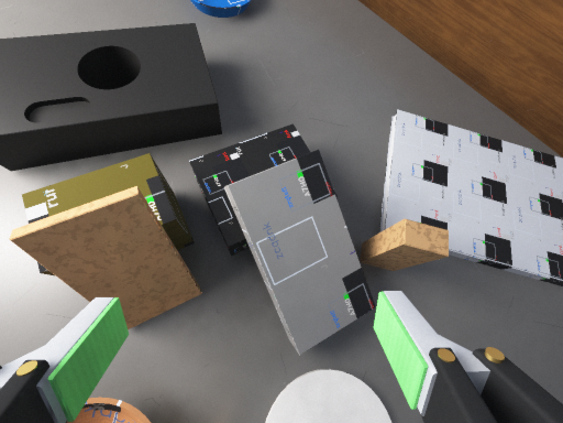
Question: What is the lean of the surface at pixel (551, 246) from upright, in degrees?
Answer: approximately 90°

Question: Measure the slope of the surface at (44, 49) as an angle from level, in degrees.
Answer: approximately 0°

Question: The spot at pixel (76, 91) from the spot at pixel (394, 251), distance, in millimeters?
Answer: approximately 293 mm

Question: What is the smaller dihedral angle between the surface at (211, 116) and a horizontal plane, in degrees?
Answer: approximately 90°

